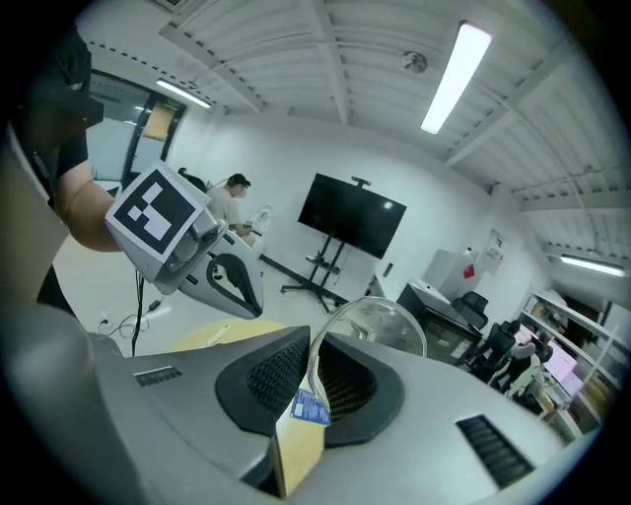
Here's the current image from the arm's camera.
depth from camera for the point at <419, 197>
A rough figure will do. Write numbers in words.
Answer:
two hundred seventy-six centimetres
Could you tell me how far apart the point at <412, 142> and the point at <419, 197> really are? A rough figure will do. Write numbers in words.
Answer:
one hundred thirty-six centimetres
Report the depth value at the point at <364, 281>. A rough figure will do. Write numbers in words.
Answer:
three hundred thirty-four centimetres
